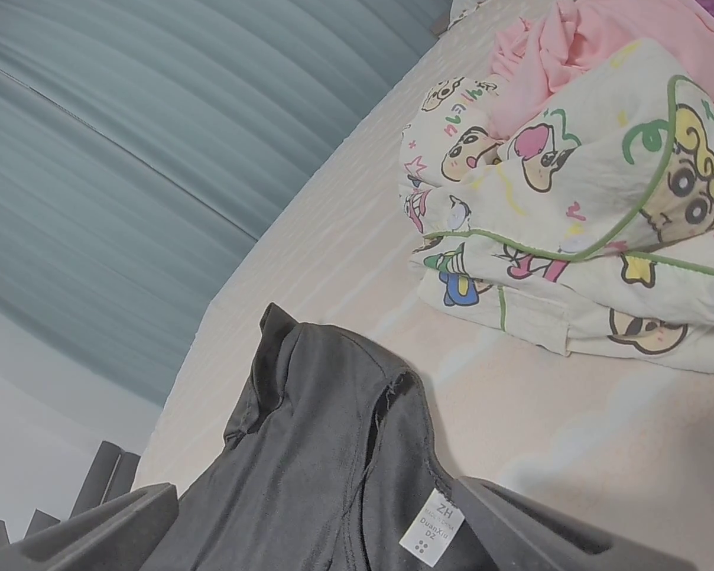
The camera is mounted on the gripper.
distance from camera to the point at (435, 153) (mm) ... 232
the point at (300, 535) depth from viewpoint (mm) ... 154
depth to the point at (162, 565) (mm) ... 224
